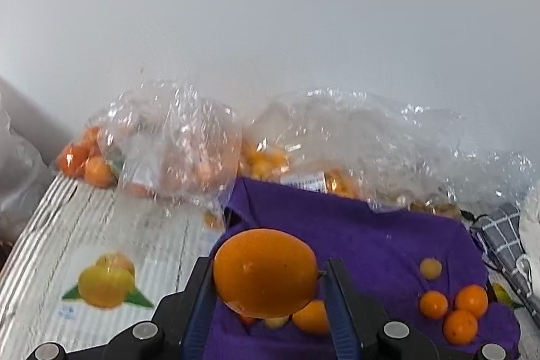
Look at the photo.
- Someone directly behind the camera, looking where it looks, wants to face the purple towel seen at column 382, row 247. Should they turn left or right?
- Right
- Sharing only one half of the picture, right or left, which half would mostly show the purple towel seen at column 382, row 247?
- Right
